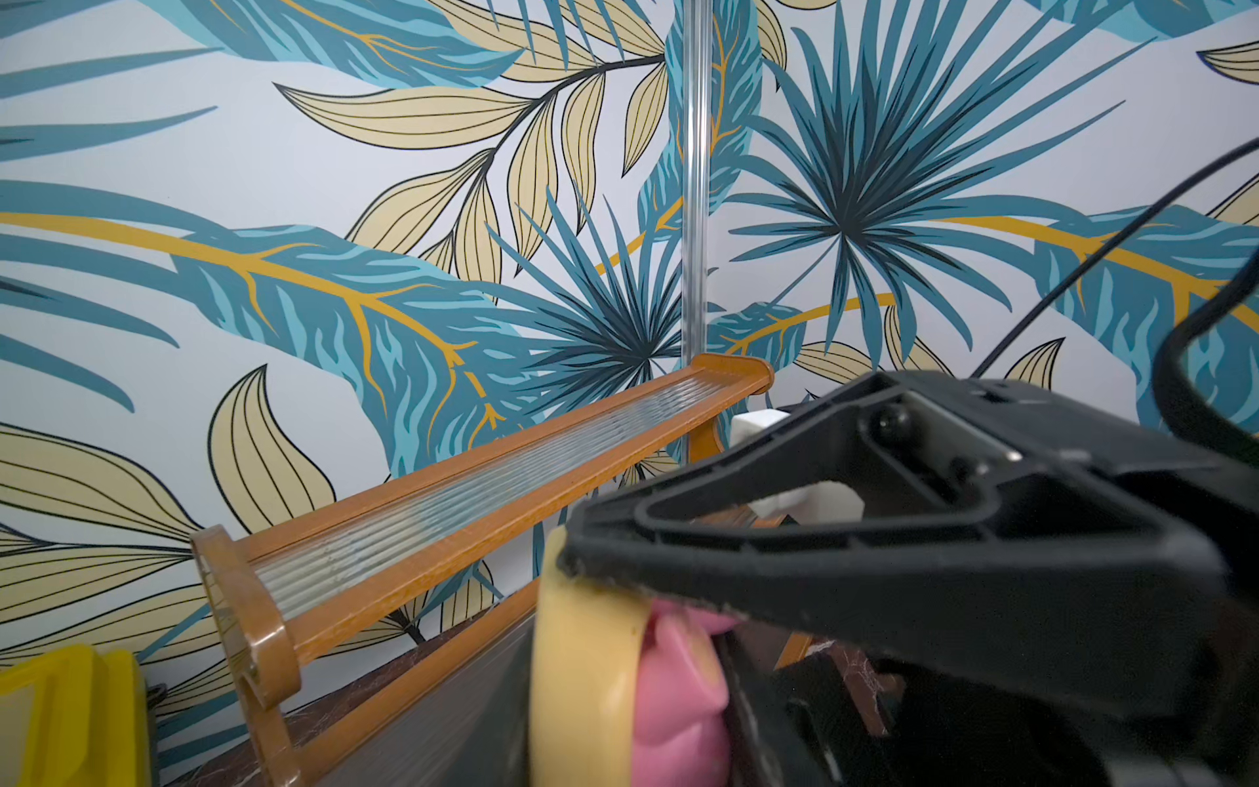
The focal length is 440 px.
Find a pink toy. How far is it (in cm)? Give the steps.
Pixel: (679, 698)
Opposite edges: (636, 693), (728, 697)
Size in the image = √((728 - 636)² + (697 - 693)²) = 92 px
Actual size ≈ 1.5 cm
Depth = focal length · actual size / size in the image = 440 · 1.5 / 92 = 7.2 cm
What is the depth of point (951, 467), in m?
0.08
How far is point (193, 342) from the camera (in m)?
0.39
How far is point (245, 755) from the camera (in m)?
0.42
